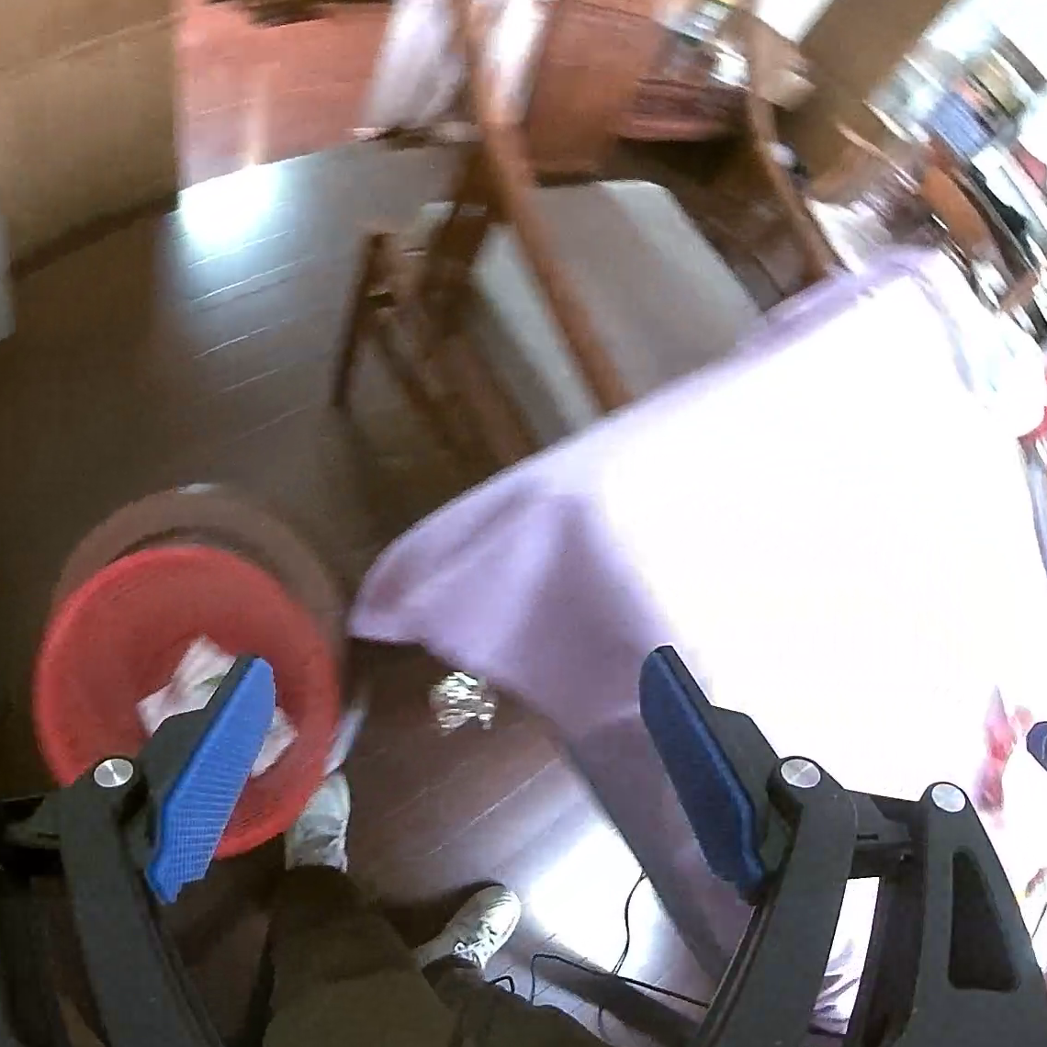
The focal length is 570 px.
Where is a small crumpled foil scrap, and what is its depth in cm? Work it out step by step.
Pixel: (489, 716)
Endpoints: (429, 704), (495, 698)
Apparent size = sqrt((495 - 429)**2 + (704 - 698)**2) = 66 px
Physical size ~ 11.4 cm
Depth = focal length * physical size / apparent size = 570 * 11.4 / 66 = 98.5 cm
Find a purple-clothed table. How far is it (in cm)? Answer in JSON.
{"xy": [779, 519], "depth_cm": 25.1}
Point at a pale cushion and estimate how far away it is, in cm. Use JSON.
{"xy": [636, 270], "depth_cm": 66.8}
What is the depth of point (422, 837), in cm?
82.0
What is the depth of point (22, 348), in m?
0.893
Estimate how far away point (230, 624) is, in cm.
43.8
